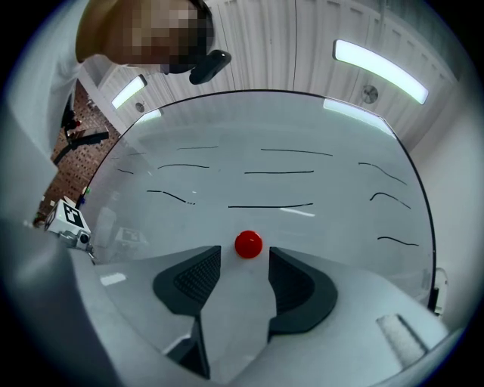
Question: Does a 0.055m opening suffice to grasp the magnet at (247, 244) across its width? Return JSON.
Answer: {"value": true}

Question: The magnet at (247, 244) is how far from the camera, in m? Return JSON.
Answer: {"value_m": 0.114}

